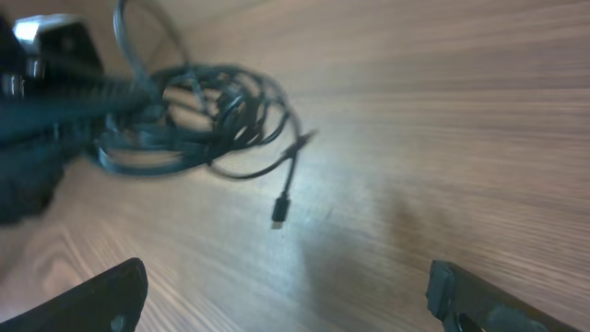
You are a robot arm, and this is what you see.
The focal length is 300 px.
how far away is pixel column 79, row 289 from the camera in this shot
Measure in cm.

6.9 cm

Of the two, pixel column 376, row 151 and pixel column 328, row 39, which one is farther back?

Pixel column 328, row 39

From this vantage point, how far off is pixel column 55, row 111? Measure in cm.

13.3 cm

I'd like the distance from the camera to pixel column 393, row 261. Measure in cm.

23.9 cm

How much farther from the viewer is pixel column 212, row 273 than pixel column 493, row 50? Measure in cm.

5.6 cm

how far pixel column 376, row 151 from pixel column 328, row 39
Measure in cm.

21.2 cm

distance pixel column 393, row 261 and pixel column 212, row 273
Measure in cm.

20.0 cm

